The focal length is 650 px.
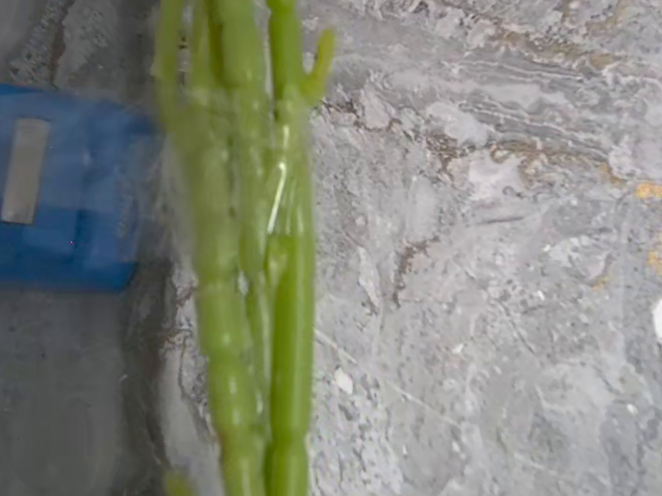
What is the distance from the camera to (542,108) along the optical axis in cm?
16.5

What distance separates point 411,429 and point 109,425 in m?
0.09

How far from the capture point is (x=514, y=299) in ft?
0.54

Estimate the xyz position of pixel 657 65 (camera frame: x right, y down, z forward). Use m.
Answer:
(0.078, -0.042, 0.159)

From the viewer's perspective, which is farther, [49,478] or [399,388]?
[49,478]

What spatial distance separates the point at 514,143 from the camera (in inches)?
6.54

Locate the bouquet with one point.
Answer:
(245, 181)

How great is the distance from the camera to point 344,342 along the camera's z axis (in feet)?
0.57

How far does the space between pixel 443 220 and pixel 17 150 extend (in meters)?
0.12

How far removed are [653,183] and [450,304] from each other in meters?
0.05

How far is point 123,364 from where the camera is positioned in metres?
0.19

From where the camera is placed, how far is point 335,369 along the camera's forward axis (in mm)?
173

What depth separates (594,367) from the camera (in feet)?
0.53

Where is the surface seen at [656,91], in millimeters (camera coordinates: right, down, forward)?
(78, -36, 159)

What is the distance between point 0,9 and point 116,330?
10.9cm

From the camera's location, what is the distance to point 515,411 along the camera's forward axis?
0.16 meters

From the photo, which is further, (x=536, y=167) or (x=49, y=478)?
(x=49, y=478)
